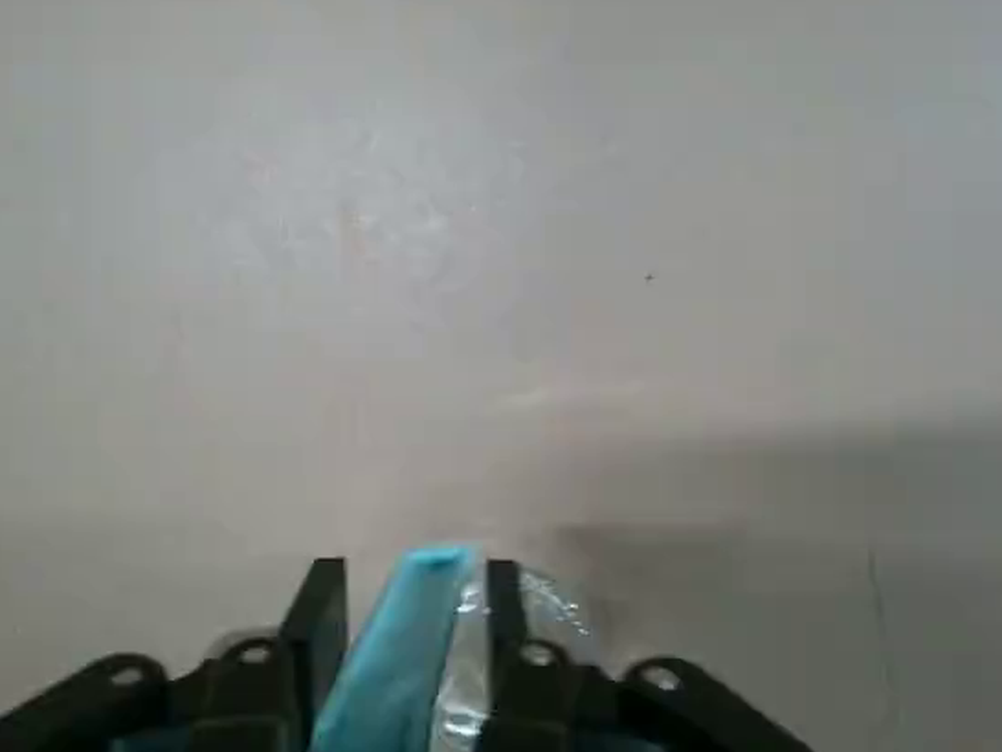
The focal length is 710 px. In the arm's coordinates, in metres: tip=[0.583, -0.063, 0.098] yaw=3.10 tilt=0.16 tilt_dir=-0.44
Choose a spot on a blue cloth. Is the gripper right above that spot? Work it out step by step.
Blue cloth: at (369, 743)
Where the gripper would land: (419, 597)
Offset right in the image ≈ -0.001 m
Offset up in the image ≈ -0.014 m
Image right, in the arm's axes = (cos(yaw), sin(yaw)) = (cos(3.10), sin(3.10)) = (-0.999, 0.042)
Image up, in the arm's axes = (-sin(yaw), cos(yaw)) = (-0.042, -0.999)
Move = offset right × image right + offset up × image up = -0.001 × (-0.999, 0.042) + (-0.014) × (-0.042, -0.999) = (0.002, 0.014) m
Goal = tip + move = (0.583, -0.063) + (0.002, 0.014) = (0.585, -0.049) m
Distance to move = √(0.002² + 0.014²) = 0.014 m
Lined up (within 0.02 m)? 0.014 < 0.02, so yes
